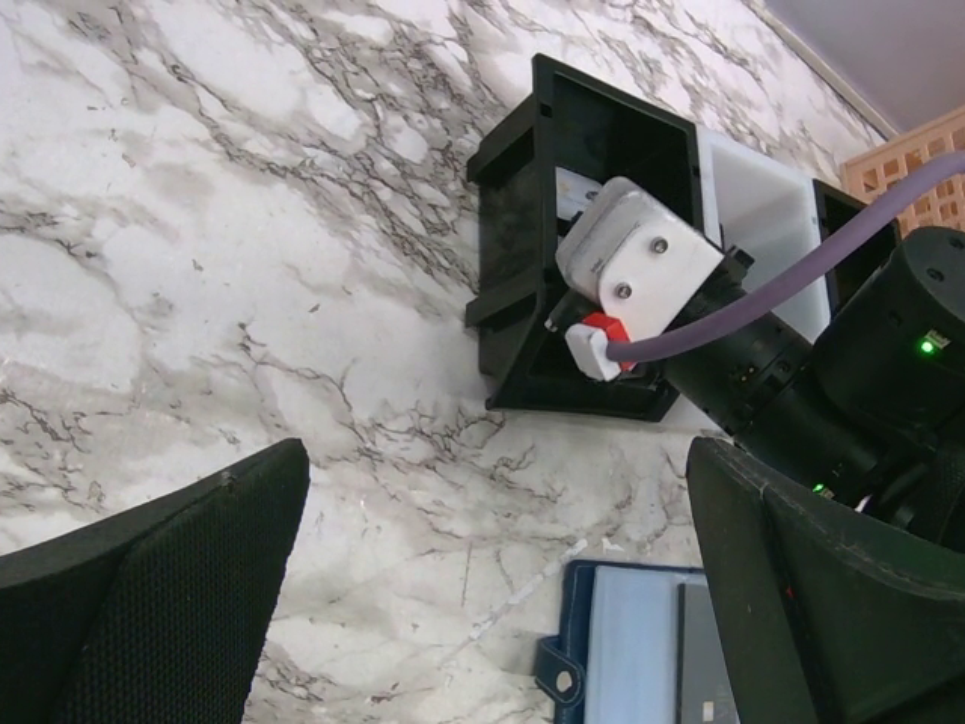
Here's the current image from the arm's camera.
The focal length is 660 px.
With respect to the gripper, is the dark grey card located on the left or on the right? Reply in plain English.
Measured against the claw, the dark grey card lies right.
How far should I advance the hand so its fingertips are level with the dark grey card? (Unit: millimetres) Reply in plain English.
Only counting the approach direction, the dark grey card is forward of the fingertip plane by 46 mm.
